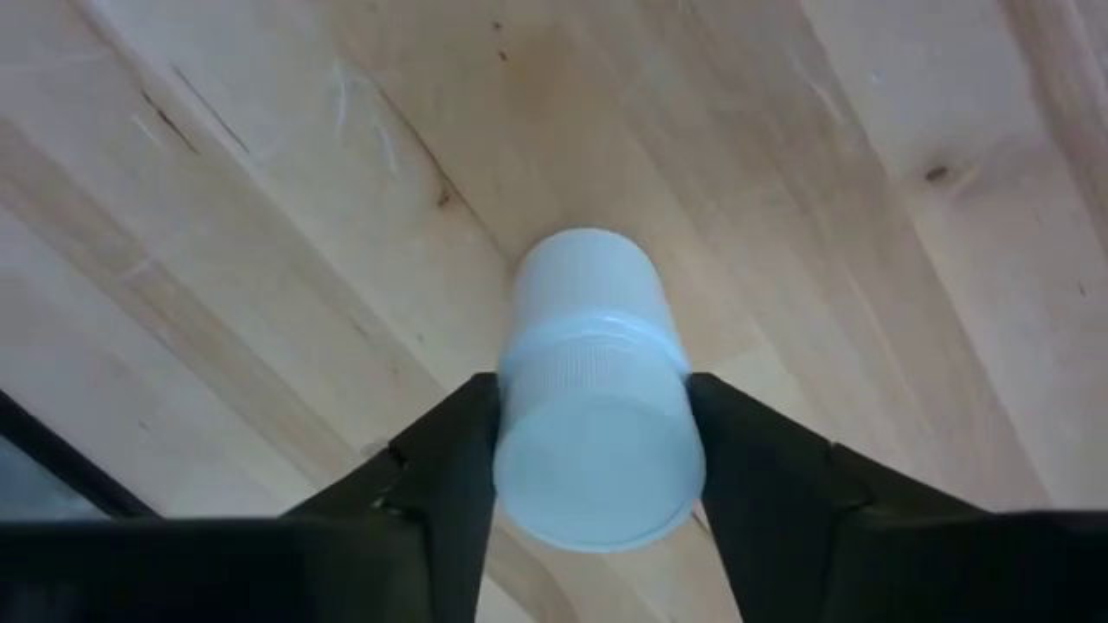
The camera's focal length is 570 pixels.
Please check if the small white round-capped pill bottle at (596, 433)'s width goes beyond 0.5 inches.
yes
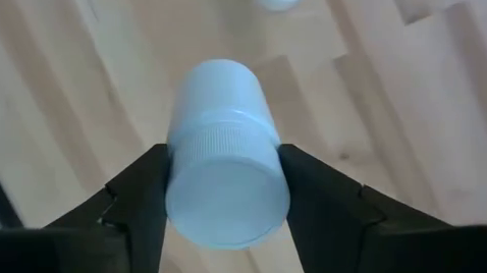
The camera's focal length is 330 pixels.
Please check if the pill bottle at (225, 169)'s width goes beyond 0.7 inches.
yes
